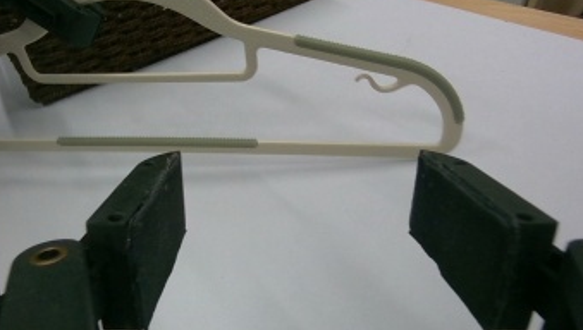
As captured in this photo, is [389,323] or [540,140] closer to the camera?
[389,323]

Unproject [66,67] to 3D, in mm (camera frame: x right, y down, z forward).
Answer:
(-218, -94, 343)

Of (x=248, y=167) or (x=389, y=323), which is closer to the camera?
(x=389, y=323)

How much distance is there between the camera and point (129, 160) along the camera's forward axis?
284mm

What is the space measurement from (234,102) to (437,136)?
6.68 inches

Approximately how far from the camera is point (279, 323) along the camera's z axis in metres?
0.187

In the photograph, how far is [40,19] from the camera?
0.652ft

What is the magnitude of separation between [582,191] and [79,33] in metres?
0.309

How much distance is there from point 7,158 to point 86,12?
0.584 feet

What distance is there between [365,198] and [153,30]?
0.931 ft

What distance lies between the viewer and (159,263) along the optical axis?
81 mm

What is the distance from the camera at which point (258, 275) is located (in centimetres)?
20.7

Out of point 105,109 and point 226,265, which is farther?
point 105,109

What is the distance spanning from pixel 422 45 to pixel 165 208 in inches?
14.09

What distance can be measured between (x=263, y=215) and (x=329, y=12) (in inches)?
12.50

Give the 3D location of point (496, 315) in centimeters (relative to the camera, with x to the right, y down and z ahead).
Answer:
(4.0, 3.0, 7.7)

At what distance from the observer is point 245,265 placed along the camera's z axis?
21.2 cm

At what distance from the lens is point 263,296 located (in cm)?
19.8

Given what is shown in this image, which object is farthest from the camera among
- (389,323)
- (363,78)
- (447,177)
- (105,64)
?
(105,64)

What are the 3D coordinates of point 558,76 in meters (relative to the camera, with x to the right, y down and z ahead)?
(0.219, -0.073, 0.320)

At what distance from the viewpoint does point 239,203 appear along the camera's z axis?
0.245 metres

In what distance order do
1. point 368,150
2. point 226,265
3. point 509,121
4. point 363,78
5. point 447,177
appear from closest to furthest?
point 447,177 → point 226,265 → point 368,150 → point 509,121 → point 363,78

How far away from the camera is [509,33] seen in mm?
379
